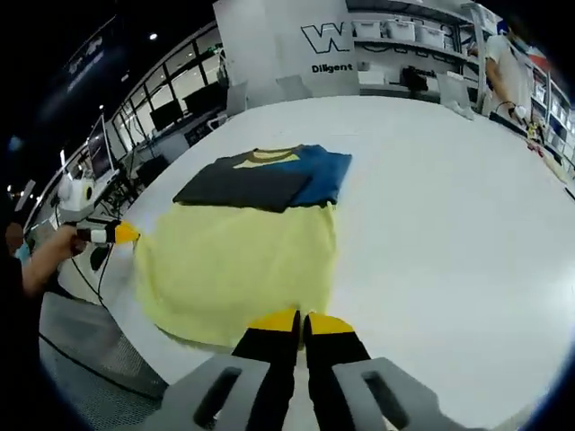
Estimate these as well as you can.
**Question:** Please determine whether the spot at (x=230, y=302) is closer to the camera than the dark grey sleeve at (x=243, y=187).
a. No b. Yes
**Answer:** b. Yes

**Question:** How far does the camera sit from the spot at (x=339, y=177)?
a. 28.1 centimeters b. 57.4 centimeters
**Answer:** a. 28.1 centimeters

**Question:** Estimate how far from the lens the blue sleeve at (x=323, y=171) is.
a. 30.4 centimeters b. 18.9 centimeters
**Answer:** a. 30.4 centimeters

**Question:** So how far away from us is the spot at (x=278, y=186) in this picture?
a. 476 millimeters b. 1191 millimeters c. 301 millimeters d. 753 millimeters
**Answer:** c. 301 millimeters

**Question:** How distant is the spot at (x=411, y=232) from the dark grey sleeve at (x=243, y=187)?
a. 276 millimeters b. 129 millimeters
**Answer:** a. 276 millimeters

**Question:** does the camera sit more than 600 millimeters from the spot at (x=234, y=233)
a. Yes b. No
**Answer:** b. No

